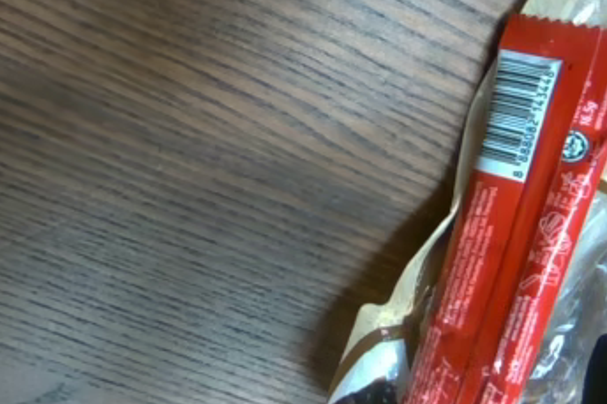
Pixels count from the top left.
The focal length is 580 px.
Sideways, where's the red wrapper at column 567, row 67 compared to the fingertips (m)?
0.07 to the right
